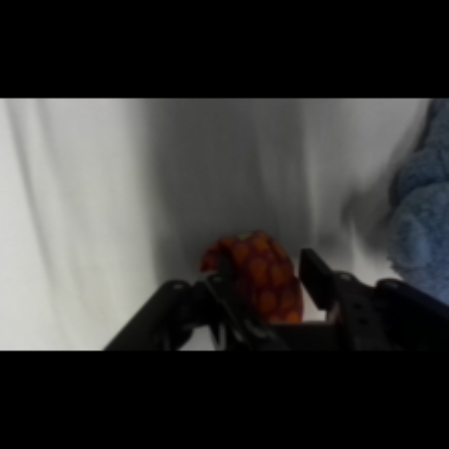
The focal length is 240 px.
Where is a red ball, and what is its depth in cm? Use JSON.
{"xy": [255, 271], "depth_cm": 13.2}
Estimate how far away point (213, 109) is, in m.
0.164
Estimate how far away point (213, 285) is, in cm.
10.6
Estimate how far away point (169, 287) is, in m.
0.108
